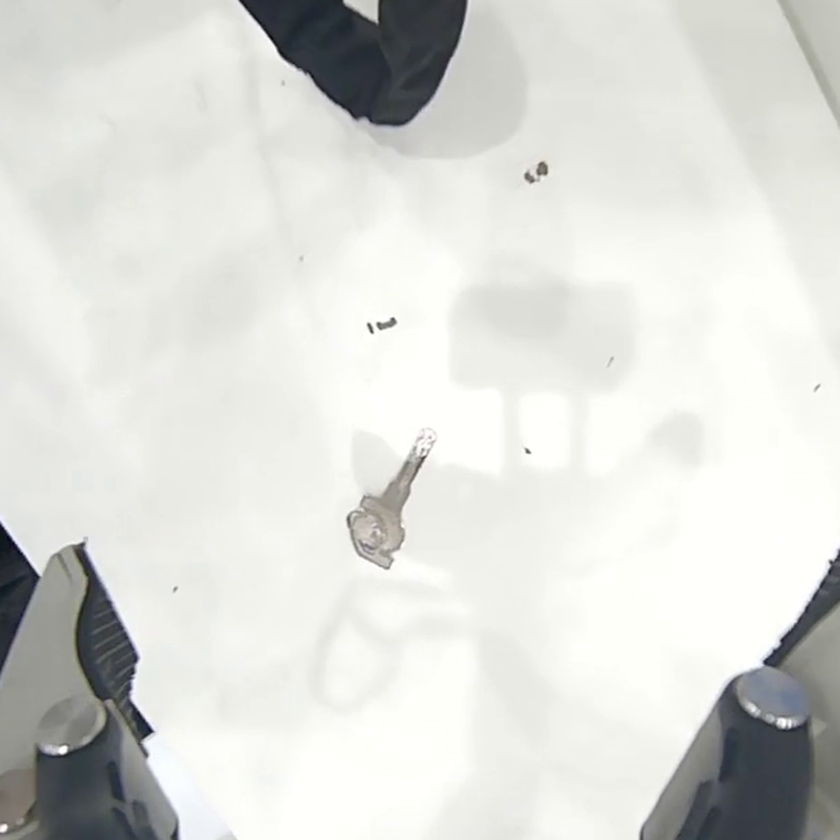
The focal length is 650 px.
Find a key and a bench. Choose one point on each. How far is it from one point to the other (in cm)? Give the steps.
Key: at (386, 504), depth ~ 28.1 cm
Bench: at (139, 159), depth ~ 26.6 cm
Gap across the image ~ 17.5 cm
Depth gap = 28.1 - 26.6 = 1.5 cm
Total distance = sqrt(gap across the image**2 + depth gap**2) = sqrt(17.5**2 + 1.5**2) = 17.6 cm
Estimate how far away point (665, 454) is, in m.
0.257
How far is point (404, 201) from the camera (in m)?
0.253
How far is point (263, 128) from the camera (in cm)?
25.5
